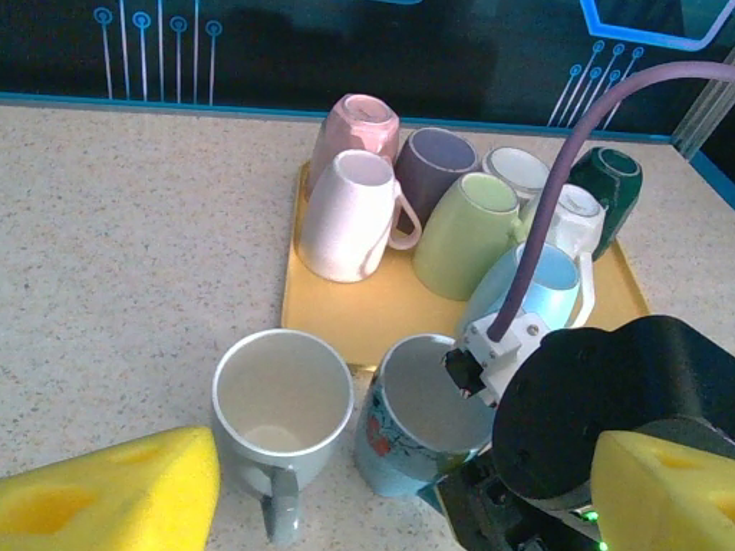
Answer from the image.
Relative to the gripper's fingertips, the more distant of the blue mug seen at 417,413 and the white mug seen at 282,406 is the white mug.
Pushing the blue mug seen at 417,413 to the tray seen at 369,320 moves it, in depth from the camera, farther
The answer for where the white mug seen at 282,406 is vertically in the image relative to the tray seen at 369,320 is down.
